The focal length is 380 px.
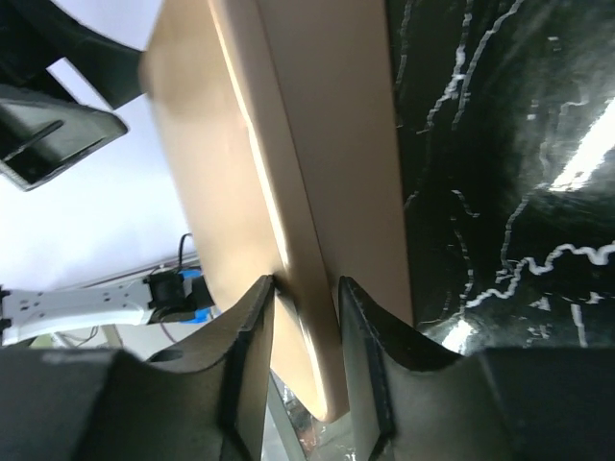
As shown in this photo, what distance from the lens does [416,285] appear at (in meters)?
0.171

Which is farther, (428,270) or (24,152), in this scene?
(24,152)

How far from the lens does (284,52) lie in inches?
4.59

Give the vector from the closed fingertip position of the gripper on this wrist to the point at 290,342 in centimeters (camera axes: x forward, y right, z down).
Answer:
(0.2, -0.6, 2.4)

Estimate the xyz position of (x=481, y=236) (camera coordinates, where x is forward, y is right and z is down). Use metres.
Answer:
(0.129, 0.059, 0.001)

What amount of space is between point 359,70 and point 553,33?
0.196 ft

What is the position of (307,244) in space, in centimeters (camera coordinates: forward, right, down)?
(12.9, -0.1, 0.3)

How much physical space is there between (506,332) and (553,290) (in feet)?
0.089

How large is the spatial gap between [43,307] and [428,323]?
1.925 ft

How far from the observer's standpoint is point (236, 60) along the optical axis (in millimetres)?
113

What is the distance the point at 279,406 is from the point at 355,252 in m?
0.485

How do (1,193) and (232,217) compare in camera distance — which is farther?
(1,193)

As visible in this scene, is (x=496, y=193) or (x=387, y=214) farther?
(x=387, y=214)

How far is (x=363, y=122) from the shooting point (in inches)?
5.38

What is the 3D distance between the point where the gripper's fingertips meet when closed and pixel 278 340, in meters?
0.033

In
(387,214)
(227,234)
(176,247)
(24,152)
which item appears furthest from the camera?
(176,247)

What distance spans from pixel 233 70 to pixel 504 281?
11.1 cm

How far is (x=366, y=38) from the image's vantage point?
5.26 inches

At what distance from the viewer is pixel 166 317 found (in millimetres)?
655

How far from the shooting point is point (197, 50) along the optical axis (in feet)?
0.456

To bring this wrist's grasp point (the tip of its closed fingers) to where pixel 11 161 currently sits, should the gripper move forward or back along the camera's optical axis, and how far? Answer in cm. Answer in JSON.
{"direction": "forward", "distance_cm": 9.3}

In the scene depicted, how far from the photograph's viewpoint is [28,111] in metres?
0.226

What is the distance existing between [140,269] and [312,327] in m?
1.022

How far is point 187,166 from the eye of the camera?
0.710 feet

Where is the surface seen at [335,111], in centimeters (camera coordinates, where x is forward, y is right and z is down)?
(12.9, 0.8, -4.2)

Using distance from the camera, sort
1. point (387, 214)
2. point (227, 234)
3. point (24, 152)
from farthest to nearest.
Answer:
point (24, 152)
point (227, 234)
point (387, 214)

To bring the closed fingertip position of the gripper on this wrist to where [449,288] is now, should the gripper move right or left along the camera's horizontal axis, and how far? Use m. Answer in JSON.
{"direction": "right", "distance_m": 0.057}
